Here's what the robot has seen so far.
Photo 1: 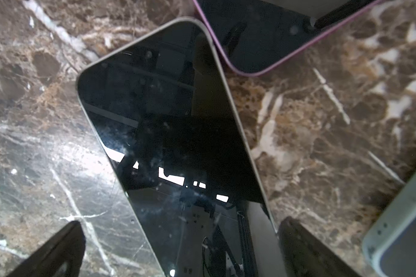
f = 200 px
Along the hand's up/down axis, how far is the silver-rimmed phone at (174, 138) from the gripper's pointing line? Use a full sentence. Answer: From the hand camera's perspective, the silver-rimmed phone at (174, 138) is offset from the gripper centerline by 32 mm up.
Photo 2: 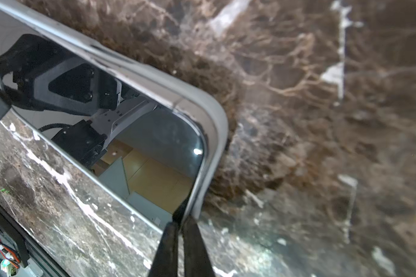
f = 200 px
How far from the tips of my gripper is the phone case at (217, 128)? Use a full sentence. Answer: Distance from the claw tips to the phone case at (217, 128) is estimated at 53 mm.
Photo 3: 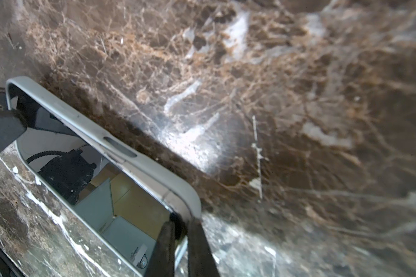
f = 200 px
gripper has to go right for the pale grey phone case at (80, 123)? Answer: No.
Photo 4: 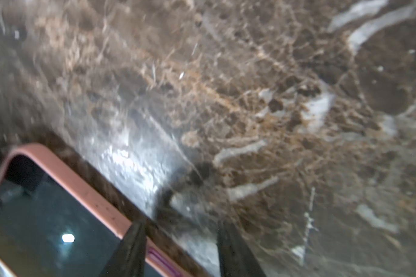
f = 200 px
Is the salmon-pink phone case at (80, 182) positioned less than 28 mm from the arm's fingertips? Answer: No.
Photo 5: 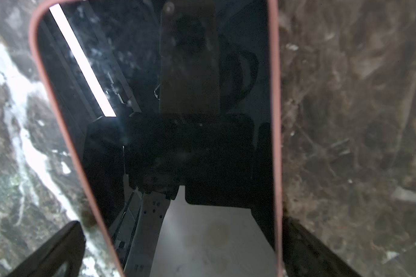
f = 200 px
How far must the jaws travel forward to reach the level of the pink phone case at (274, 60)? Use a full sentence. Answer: The gripper's remaining advance to be level with the pink phone case at (274, 60) is 10 mm.
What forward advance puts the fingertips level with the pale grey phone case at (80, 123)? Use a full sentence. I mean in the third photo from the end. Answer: Ignoring sideways offset, the pale grey phone case at (80, 123) is ahead of the fingertips along the approach axis by 38 mm.
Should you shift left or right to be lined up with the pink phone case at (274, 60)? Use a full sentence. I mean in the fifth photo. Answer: Aligning the TCP with the pink phone case at (274, 60) requires a shift to the right.
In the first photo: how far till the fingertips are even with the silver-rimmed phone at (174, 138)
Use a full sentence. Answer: The approach-axis offset between the TCP and the silver-rimmed phone at (174, 138) is 23 mm.
